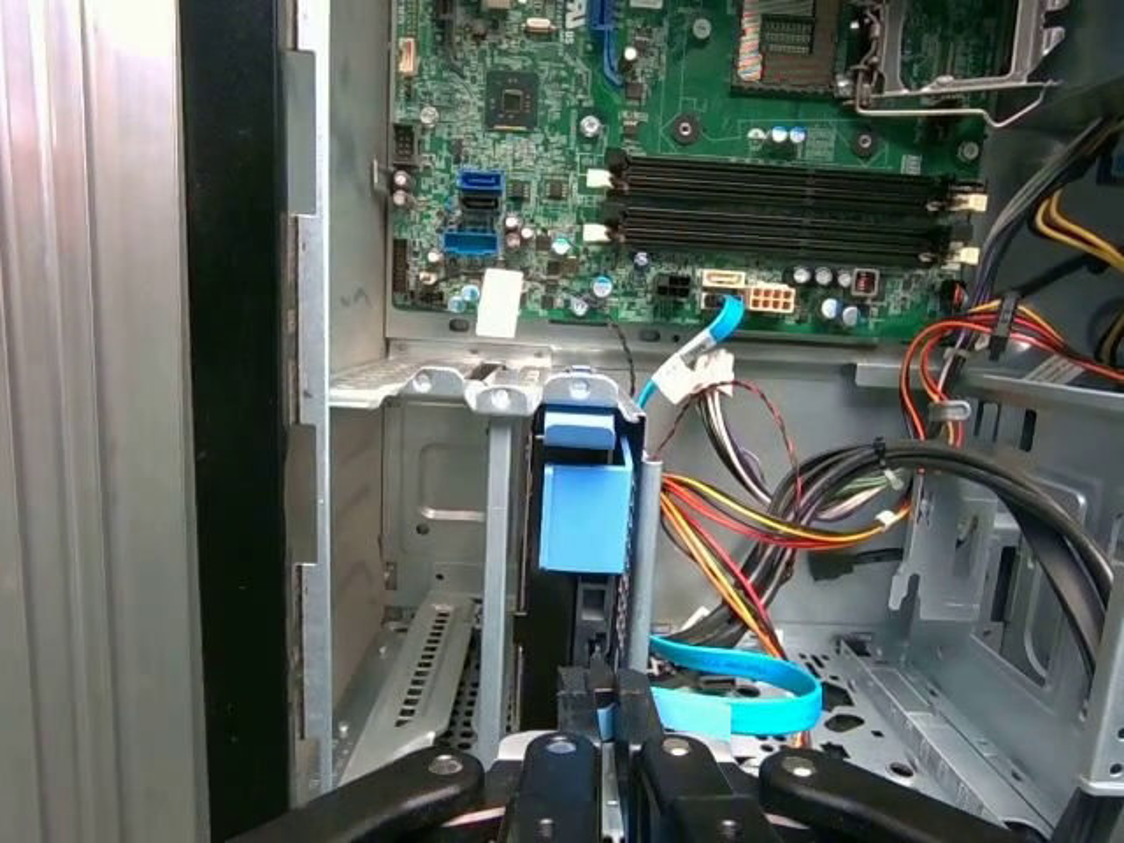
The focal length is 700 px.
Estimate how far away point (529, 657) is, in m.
0.177
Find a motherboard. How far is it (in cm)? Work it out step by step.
Position in the image: (657, 158)
Edge pixels: (392, 159), (977, 172)
Apparent size = sqrt((977 - 392)**2 + (172 - 159)**2) = 585 px
Actual size ~ 24.1 cm
Distance from the camera = focal length * actual size / apparent size = 700 * 24.1 / 585 = 28.8 cm
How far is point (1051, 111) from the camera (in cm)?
26.9
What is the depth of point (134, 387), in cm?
31.9
